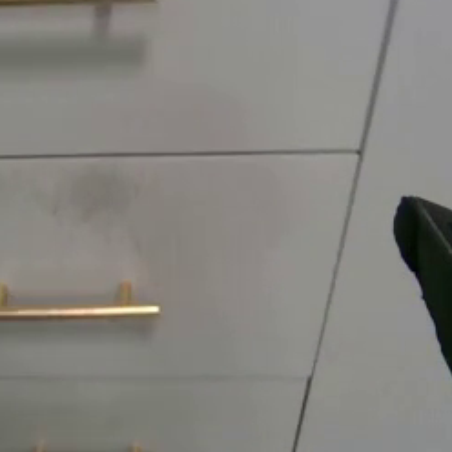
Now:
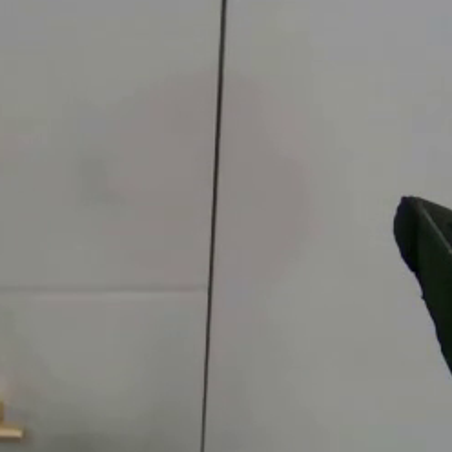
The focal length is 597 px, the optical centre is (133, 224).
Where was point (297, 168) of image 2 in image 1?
out of view
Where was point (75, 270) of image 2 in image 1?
[233, 128]
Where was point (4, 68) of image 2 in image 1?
out of view
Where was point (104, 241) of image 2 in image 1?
[268, 93]
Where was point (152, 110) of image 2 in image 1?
out of view
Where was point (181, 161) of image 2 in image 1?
out of view
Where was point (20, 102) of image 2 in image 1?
out of view
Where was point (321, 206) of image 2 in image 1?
out of view
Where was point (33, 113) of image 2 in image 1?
out of view
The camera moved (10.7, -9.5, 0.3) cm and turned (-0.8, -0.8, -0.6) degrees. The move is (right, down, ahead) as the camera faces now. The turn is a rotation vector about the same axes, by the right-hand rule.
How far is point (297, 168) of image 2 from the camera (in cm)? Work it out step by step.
Match in image 1: out of view, so can't triangulate
Depth by eye ≈ 32.7 cm
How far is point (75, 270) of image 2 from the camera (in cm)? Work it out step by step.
Match in image 1: (233, 128)
Lens distortion: small
Corrected for the turn = (233, 128) rotated by (0.8, 0.8, 0.6) degrees = (243, 120)
Parallax in x = 243 - 75 = 168 px
Pixels from centre = 243 - 133 = 110 px
Depth = (focal length · move right - pixels from centre · move ahead) / parallax = (597 · 10.7 - 110 · 0.3) / 168 = (6387.9 - 33) / 168 = 6354.9 / 168 = 37.8 cm
